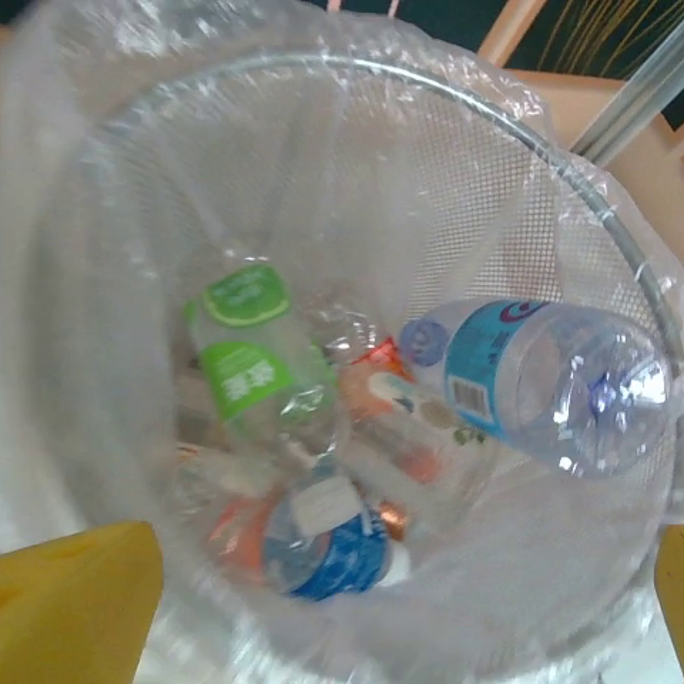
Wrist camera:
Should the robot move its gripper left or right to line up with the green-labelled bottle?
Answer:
Left
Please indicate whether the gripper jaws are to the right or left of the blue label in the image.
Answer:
Left
